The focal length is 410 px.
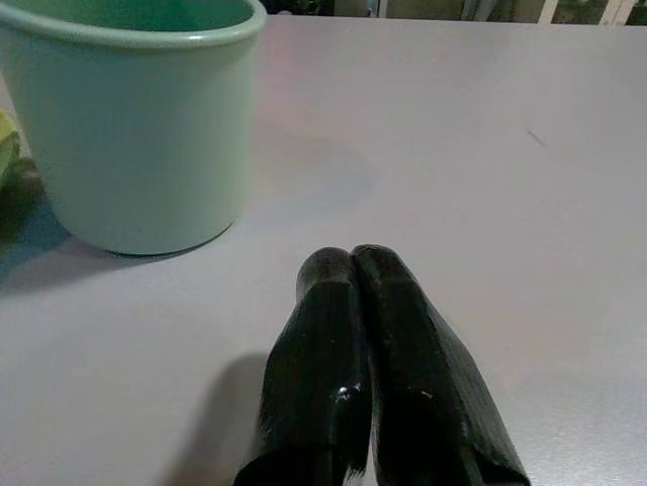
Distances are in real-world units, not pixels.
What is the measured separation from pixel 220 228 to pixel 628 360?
0.499ft

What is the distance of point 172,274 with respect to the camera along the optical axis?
0.147 m

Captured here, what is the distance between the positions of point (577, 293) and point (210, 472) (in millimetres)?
146

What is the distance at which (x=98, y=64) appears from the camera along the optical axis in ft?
0.360

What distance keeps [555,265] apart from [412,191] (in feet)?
0.236

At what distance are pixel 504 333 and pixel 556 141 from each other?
0.579ft

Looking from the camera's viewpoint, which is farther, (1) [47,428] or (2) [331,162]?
(2) [331,162]

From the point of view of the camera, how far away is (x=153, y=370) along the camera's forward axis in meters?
0.118

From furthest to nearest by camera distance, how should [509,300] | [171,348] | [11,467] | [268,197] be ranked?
[268,197] > [509,300] > [171,348] > [11,467]

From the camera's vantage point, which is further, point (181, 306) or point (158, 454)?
point (181, 306)

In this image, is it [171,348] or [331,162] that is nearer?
[171,348]

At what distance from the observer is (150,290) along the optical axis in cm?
14.1

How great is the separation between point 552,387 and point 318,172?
0.457 ft

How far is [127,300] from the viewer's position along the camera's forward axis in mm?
138

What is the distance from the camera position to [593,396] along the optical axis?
0.400 ft

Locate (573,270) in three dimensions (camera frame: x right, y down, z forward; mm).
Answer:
(105, 14, 168)

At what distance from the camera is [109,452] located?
10.0 cm

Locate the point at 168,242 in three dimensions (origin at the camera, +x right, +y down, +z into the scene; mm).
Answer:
(-58, 2, 151)

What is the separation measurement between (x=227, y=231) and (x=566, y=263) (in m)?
0.145

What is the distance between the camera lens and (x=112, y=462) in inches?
3.87

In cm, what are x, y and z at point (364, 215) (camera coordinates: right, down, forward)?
(1.9, -1.0, 18.6)

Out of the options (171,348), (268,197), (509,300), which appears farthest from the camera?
(268,197)

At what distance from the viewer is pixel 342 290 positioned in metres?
0.074
